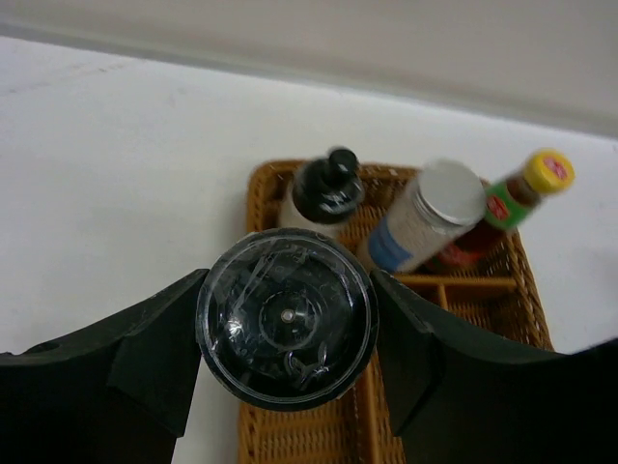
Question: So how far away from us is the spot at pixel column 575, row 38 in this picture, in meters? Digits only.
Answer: 0.48

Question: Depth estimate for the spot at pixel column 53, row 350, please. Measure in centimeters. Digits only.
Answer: 7

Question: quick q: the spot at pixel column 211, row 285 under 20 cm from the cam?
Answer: yep

